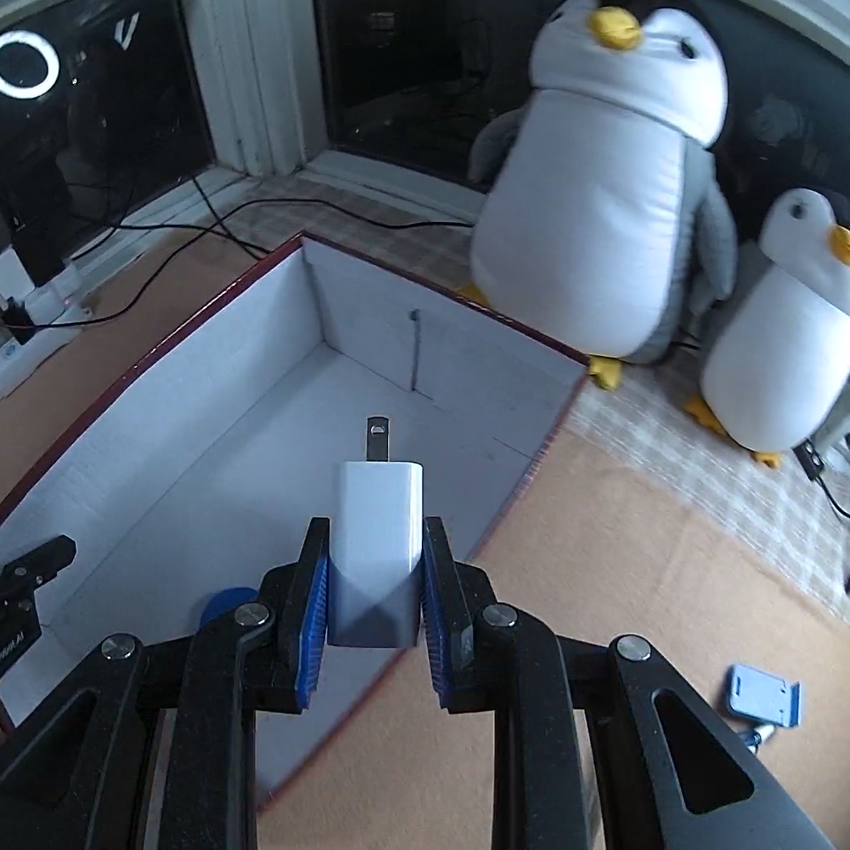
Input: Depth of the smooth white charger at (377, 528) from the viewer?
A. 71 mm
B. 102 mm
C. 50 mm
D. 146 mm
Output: B
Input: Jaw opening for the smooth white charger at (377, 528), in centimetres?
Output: 2.1 cm
